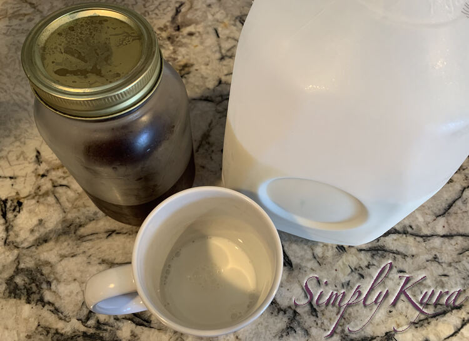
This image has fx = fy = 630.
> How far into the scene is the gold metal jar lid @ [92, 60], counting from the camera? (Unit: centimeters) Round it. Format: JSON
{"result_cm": 34}
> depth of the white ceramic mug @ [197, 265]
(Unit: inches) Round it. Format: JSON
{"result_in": 16}
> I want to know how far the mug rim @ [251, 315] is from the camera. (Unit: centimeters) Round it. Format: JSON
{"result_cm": 34}
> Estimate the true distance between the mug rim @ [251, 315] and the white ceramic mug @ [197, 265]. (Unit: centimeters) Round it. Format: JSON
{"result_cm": 9}
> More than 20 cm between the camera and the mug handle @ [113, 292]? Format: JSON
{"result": true}
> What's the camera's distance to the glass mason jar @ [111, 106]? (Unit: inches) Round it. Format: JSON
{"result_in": 13}
